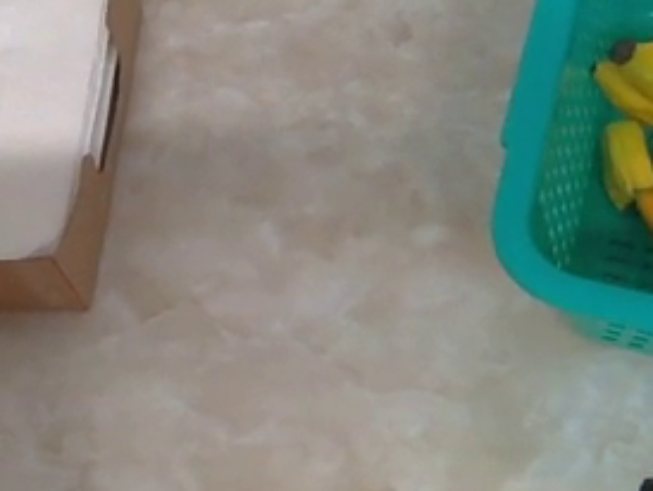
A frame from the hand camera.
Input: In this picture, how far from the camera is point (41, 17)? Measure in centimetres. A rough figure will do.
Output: 51 cm.
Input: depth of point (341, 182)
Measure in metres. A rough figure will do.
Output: 0.50 m.
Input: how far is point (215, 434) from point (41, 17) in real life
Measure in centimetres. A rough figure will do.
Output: 25 cm.
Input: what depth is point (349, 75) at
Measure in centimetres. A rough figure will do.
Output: 53 cm.
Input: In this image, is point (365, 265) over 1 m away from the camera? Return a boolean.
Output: False
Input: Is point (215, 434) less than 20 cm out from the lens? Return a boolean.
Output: False
